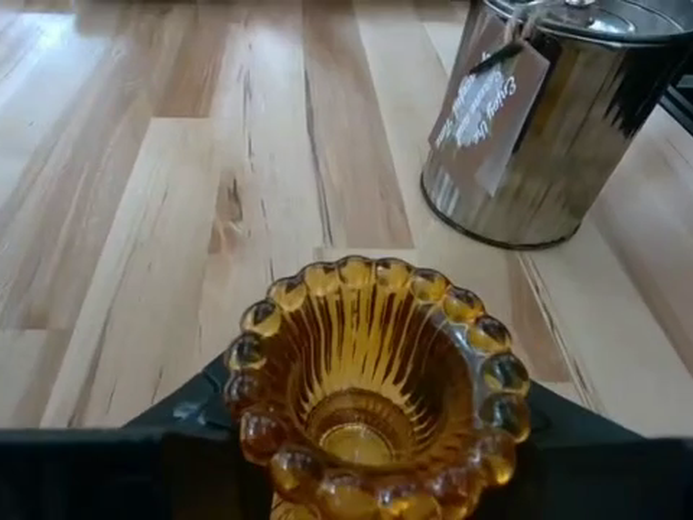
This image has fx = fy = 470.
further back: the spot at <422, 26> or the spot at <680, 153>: The spot at <422, 26>
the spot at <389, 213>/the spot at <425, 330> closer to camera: The spot at <425, 330>
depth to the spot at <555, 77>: 170 mm
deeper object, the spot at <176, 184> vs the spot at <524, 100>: The spot at <176, 184>
